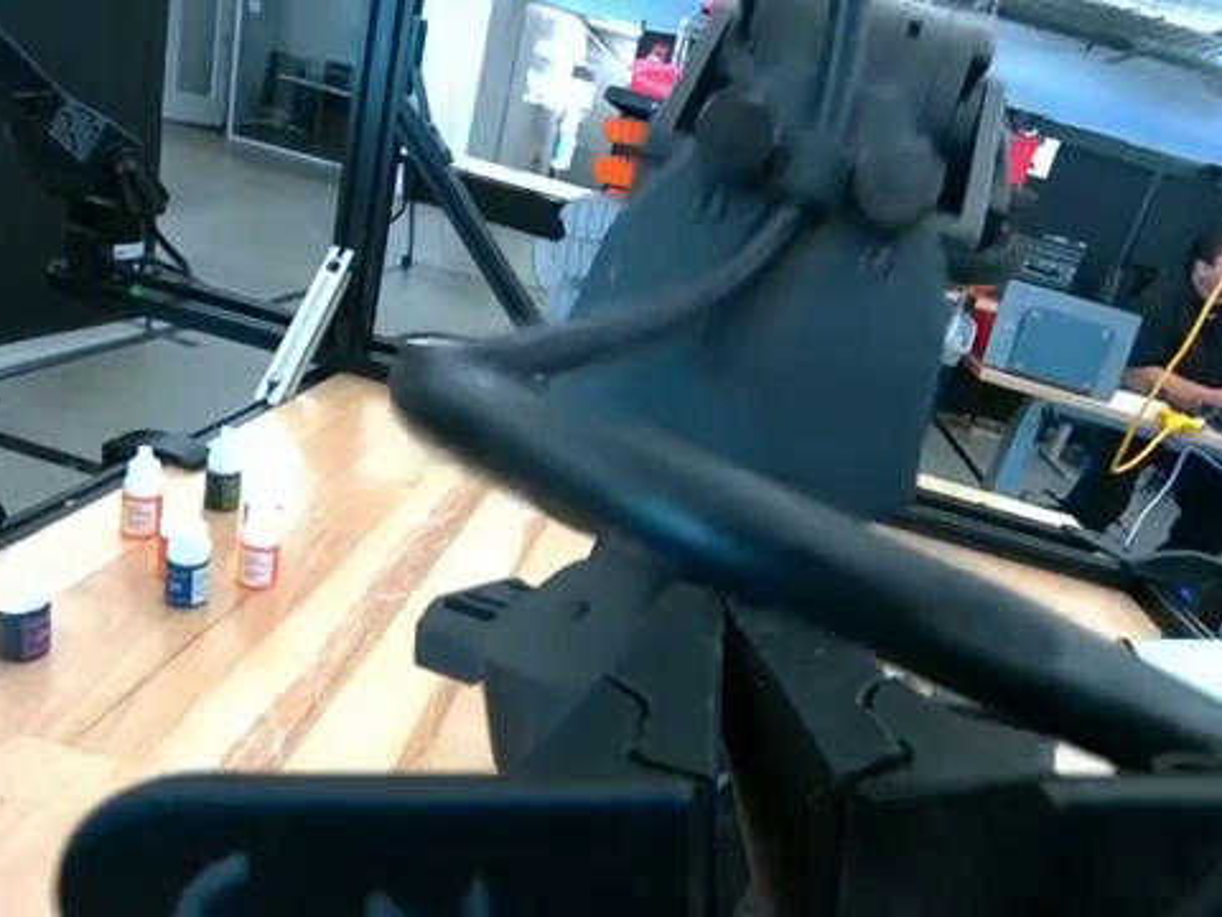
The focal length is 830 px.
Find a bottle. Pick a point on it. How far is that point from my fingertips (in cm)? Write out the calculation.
Where the fingertips would meet: at (715, 603), depth: about 10.9 cm
Bottle: at (141, 485), depth: about 42.0 cm
Ahead = object depth - fingertip depth = 42.0 - 10.9 = 31.1 cm
Right of the fingertips: about -26.3 cm
Down from the fingertips: about -0.7 cm
Straight-line distance = sqrt(ahead^2 + right^2 + down^2) = sqrt(31.1^2 + (-26.3)^2 + (-0.7)^2) = 40.7 cm
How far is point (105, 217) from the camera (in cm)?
71.2
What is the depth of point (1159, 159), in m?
3.68
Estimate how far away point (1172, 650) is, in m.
0.31
